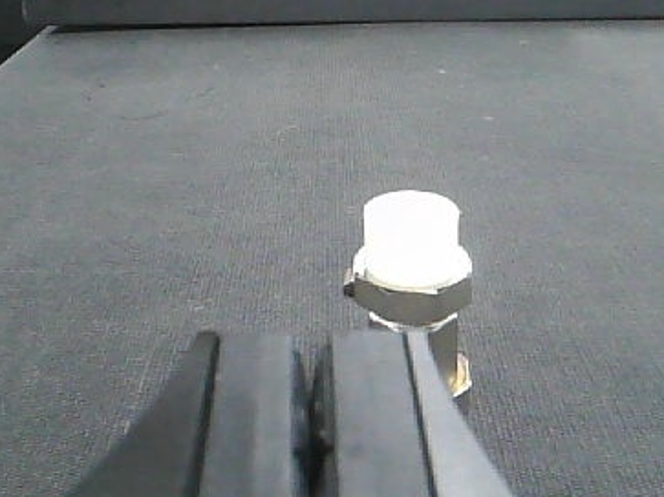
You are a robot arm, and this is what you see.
the valve at pixel x=412, y=276 depth from viewpoint:
307 mm
camera depth of the point at x=209, y=254:
467 mm
depth to the point at x=578, y=229:
488 mm
estimated depth of the point at x=403, y=457:
84 mm
closer to camera (the point at x=59, y=284 vs the point at x=295, y=203):
The point at x=59, y=284
the point at x=412, y=169 distance from lens:
561 mm
the point at x=202, y=209 depth (from camera):
514 mm
Euclidean distance the point at x=578, y=229 to the valve at pixel x=412, y=276:
210 mm
